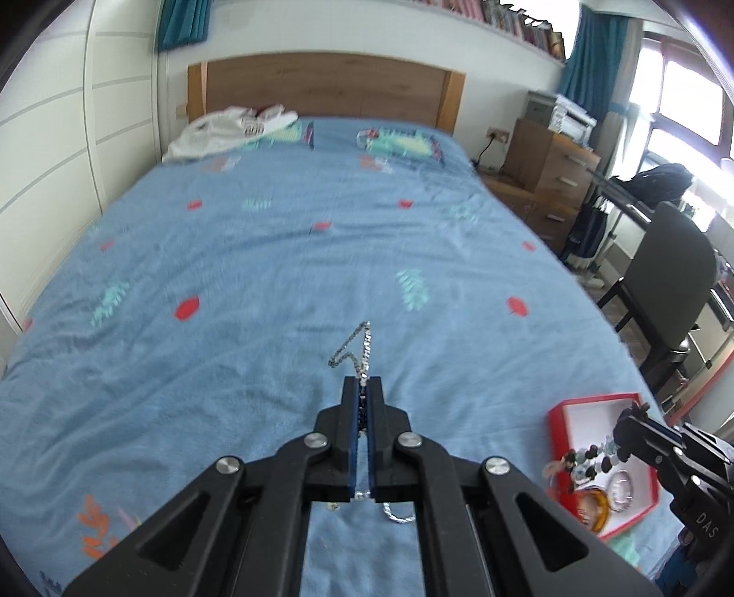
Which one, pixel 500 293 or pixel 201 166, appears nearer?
pixel 500 293

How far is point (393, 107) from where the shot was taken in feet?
4.309

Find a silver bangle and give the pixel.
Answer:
(620,491)

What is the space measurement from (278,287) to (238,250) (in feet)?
0.428

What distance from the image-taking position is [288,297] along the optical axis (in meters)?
0.396

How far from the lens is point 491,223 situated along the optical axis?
2.401ft

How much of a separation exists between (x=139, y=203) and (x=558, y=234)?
2.219 m

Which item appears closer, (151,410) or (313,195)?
(151,410)

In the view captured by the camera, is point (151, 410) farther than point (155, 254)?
No

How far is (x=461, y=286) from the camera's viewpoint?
48.2 centimetres

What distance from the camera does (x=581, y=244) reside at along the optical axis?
4.342ft

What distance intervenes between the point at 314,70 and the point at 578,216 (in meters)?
1.698

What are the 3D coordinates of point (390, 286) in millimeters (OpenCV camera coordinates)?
(37, -19, 449)

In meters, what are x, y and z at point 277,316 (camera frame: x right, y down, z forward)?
(-0.121, 0.024, 0.367)

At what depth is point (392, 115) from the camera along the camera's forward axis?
134.5cm

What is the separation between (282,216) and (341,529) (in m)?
0.563

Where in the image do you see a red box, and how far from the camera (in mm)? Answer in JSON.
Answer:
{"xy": [593, 399], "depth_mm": 285}

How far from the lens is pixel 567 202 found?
1.421 m

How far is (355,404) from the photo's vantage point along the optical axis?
9.9 cm

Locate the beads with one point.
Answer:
(593, 456)

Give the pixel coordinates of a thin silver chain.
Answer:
(361,350)

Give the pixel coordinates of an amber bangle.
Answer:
(593,504)
